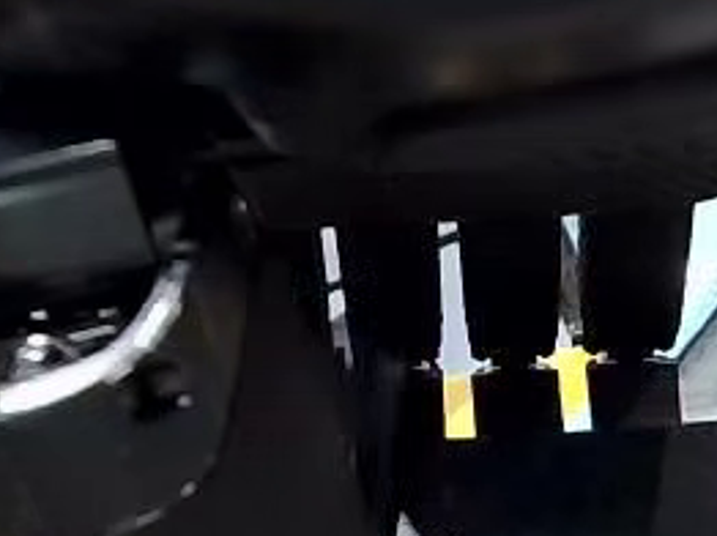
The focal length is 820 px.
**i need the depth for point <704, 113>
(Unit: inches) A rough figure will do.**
2 in.

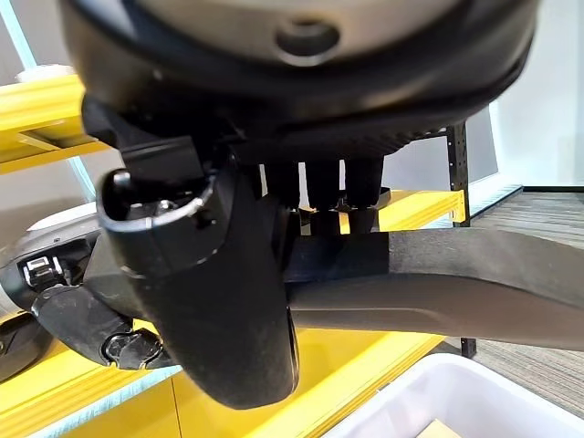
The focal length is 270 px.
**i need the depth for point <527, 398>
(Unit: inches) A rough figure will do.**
13 in.

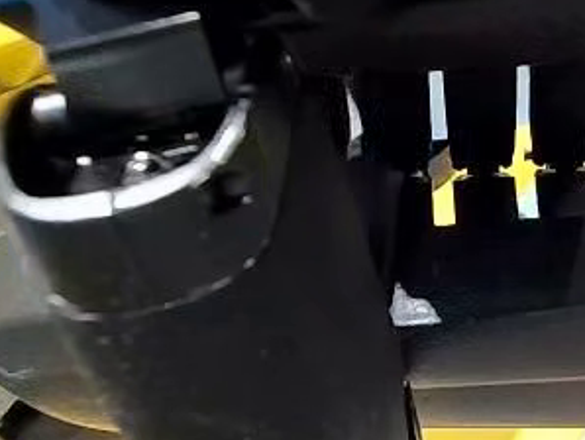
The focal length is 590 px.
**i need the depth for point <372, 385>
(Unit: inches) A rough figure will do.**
3 in.

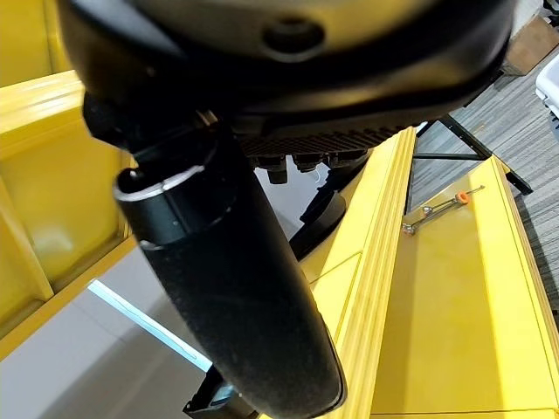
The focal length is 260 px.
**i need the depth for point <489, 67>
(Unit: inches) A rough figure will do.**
2 in.

